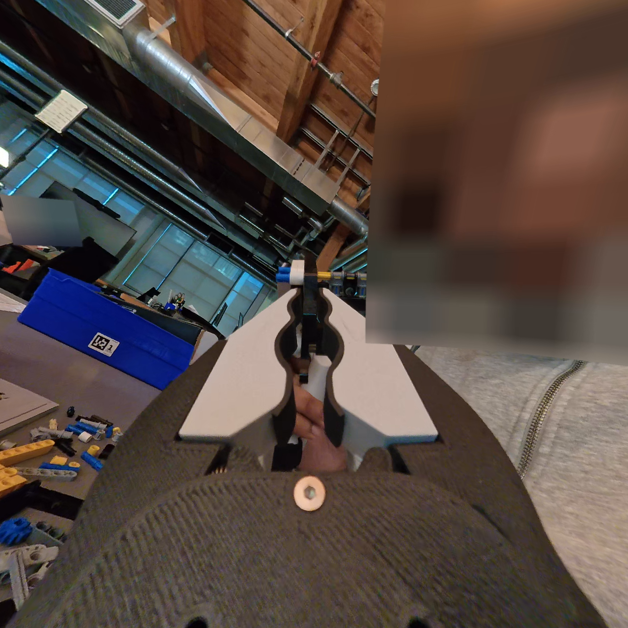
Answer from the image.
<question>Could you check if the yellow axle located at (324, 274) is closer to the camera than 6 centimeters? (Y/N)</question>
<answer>N</answer>
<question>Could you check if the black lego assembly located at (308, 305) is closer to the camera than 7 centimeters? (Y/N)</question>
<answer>N</answer>
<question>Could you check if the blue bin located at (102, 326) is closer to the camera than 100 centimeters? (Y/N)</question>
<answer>Y</answer>
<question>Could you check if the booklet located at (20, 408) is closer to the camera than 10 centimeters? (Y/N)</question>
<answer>N</answer>
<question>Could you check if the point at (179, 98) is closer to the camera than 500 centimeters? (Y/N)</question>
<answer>Y</answer>
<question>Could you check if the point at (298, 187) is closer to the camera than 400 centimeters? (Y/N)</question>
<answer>Y</answer>
